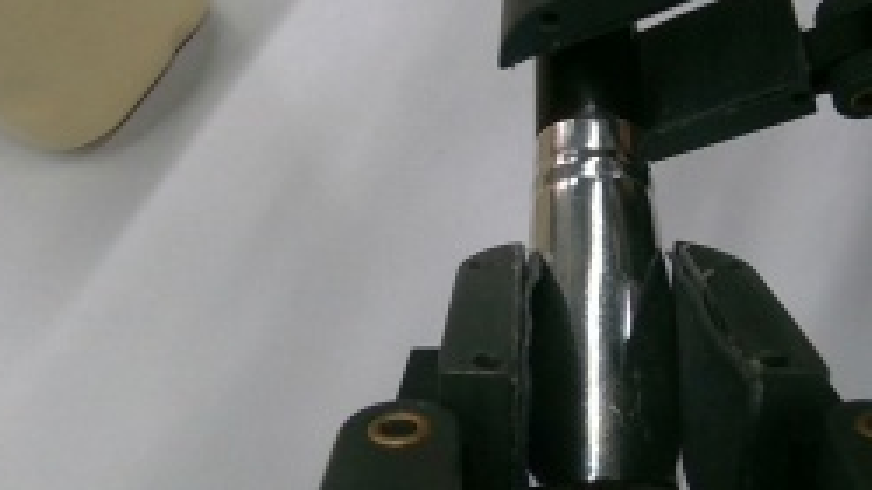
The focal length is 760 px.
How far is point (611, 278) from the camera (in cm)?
8.6
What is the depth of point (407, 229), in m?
0.232
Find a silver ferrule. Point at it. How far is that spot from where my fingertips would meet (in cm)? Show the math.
Where the fingertips would meet: at (587, 316), depth ≈ 11.4 cm
Silver ferrule: at (600, 309), depth ≈ 8.5 cm
Forward = object depth - fingertip depth = 8.5 - 11.4 = -2.9 cm
Right of the fingertips ≈ -0.1 cm
Down from the fingertips ≈ -0.3 cm
Straight-line distance = √(forward² + right² + down²) = √((-2.9)² + (-0.1)² + (-0.3)²) = 2.9 cm
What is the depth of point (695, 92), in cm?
11.0
